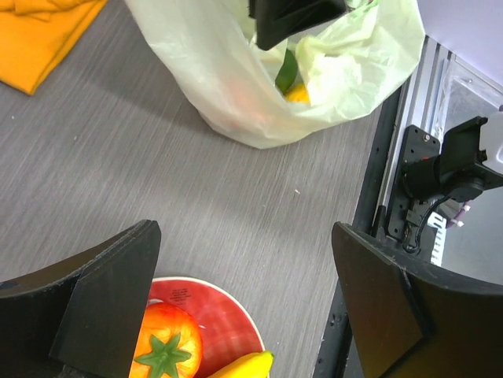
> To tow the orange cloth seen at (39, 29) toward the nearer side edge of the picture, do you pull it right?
No.
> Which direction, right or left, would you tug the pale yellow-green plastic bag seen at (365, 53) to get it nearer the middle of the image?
Left.
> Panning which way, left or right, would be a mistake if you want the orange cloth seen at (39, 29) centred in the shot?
Right.
